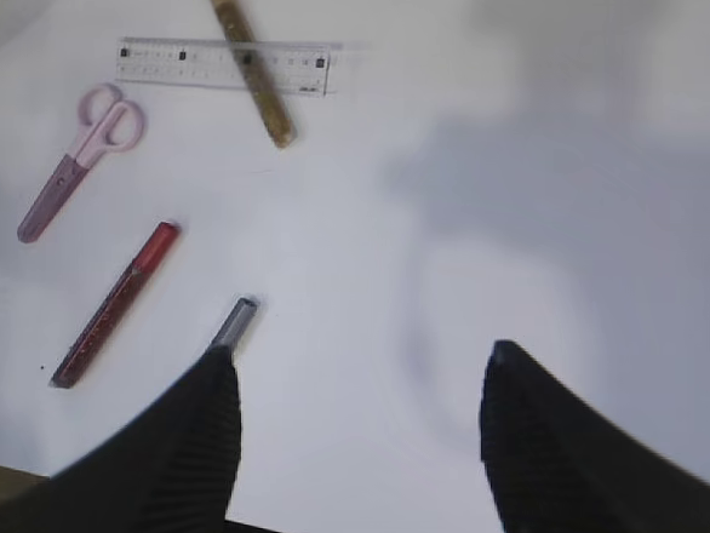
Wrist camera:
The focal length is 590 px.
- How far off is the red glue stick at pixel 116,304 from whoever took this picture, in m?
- 0.380 m
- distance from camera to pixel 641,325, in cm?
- 29.9 cm
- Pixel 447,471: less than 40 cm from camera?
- yes
